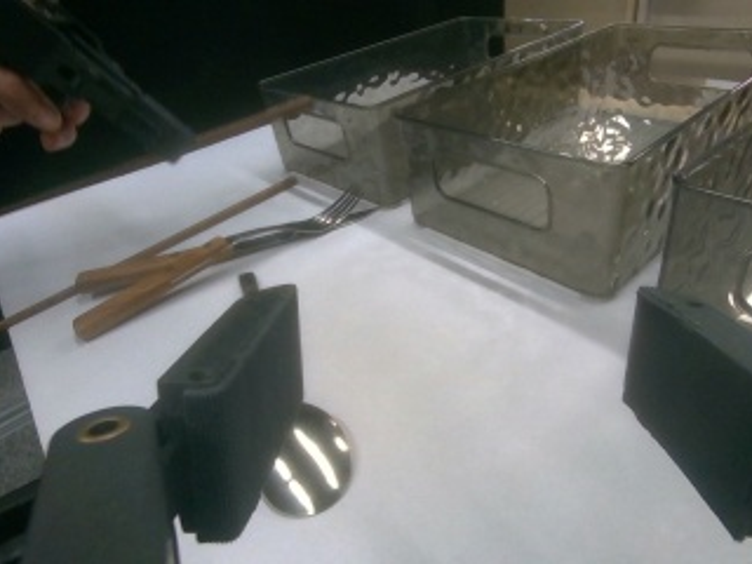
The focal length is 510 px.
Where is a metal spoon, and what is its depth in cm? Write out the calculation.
Pixel: (306, 487)
Edge pixels: (292, 515), (336, 421)
Span in pixels = √((336 − 292)² + (515 − 421)²) = 104 px
Actual span ≈ 4.2 cm
Distance = focal length × actual span ÷ span in pixels = 510 × 4.2 ÷ 104 = 20.6 cm
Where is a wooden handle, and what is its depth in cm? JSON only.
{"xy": [142, 294], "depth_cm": 30.2}
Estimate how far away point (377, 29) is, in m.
1.218
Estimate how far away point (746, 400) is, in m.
0.070
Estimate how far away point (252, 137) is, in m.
0.552
